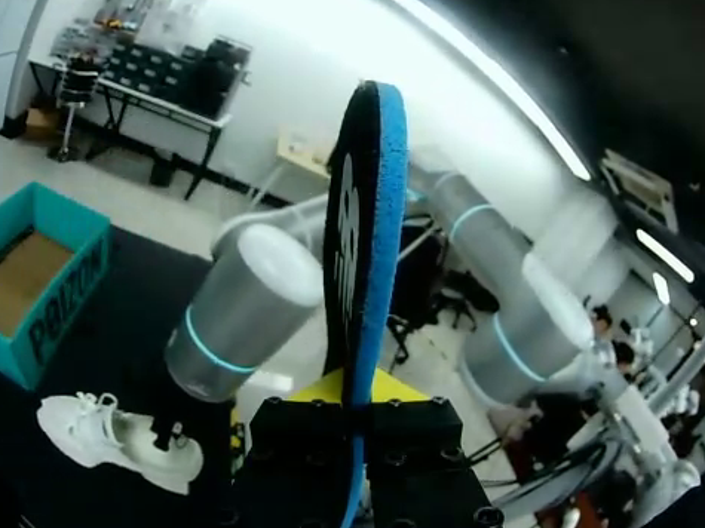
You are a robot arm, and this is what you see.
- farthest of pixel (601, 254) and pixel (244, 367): pixel (601, 254)
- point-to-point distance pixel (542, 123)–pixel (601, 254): 10.6 feet
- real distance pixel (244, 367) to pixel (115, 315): 1.7 feet
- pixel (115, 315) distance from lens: 1.8 feet
